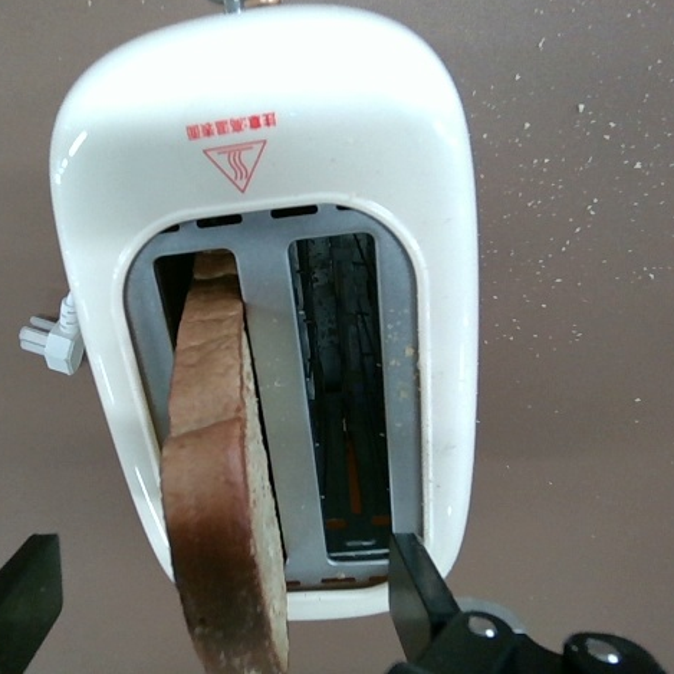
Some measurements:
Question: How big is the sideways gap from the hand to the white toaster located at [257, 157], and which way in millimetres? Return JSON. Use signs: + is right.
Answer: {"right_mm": 9}

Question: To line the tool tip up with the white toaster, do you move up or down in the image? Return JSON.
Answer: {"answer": "up"}

